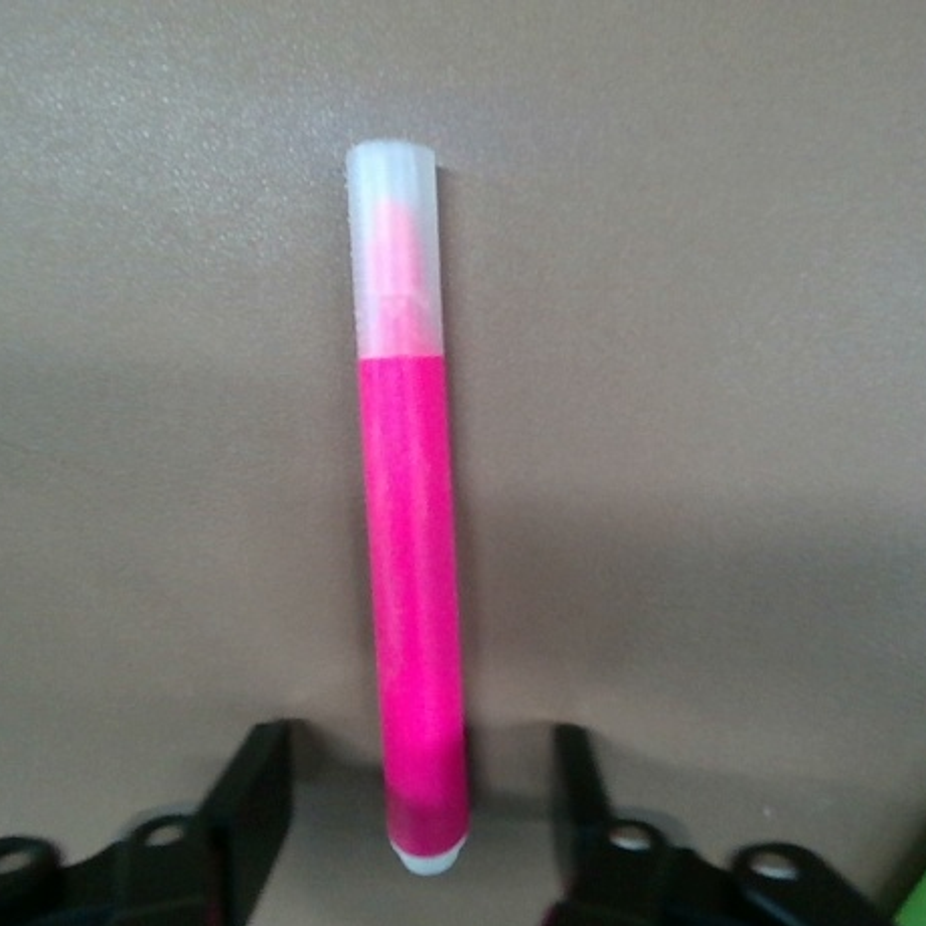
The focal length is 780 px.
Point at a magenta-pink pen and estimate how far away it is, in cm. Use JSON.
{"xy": [389, 172], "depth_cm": 13.3}
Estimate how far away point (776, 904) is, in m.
0.10
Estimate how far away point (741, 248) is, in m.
0.14
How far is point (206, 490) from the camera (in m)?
0.15
